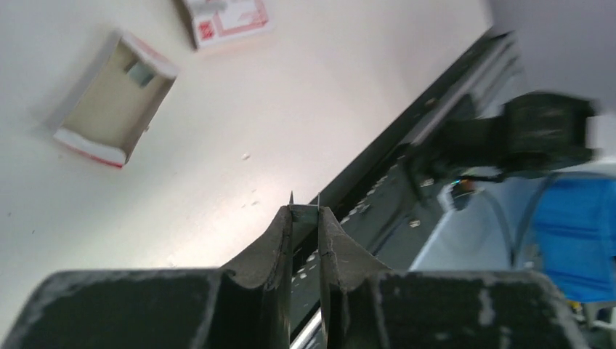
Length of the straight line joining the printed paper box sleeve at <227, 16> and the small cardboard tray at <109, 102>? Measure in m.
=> 0.100
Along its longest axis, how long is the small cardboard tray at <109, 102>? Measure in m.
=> 0.078
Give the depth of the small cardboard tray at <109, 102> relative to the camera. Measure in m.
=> 0.192
